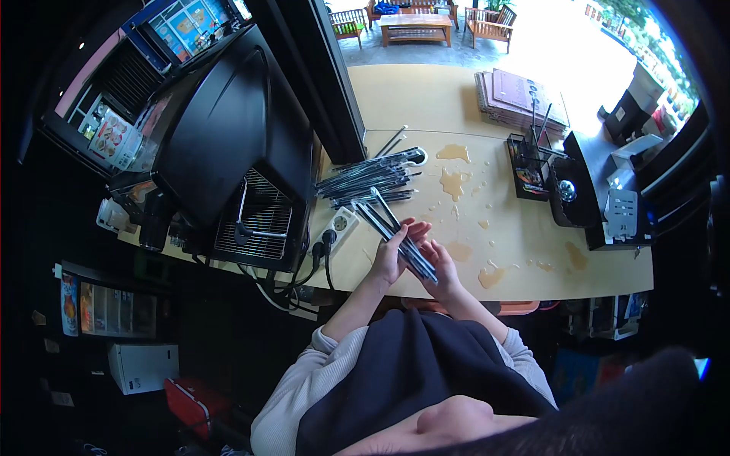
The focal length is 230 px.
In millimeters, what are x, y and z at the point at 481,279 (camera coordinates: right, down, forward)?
(268, 108, 510)

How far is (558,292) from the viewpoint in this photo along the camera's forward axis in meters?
0.461

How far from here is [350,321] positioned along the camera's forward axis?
0.434m

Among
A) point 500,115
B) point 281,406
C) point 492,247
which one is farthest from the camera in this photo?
point 500,115

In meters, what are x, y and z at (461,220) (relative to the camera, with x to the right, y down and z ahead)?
(0.231, -0.037, 0.558)

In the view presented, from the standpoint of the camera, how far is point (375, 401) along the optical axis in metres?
0.178

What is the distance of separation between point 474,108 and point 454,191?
1.131ft

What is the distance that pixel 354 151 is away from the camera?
1.931 ft

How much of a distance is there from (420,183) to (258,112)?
16.83 inches

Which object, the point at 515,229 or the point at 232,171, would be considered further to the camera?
the point at 515,229

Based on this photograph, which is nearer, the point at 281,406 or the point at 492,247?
the point at 281,406

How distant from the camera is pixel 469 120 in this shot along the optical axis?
639 millimetres

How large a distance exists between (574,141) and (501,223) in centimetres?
41.5

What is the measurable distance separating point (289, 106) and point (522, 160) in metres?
0.638

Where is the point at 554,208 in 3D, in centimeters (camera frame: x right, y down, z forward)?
(49.9, -7.3, 48.1)

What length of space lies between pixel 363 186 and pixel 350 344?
414 mm

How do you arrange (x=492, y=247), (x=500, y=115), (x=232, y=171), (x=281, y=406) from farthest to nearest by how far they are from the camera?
(x=500, y=115) → (x=492, y=247) → (x=232, y=171) → (x=281, y=406)

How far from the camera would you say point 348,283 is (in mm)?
558

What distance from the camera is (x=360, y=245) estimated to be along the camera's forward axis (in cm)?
58.3

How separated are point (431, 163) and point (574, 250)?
500 mm

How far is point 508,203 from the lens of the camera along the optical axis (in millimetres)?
550

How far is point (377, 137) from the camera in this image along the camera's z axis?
666 mm

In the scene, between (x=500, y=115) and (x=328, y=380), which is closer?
(x=328, y=380)
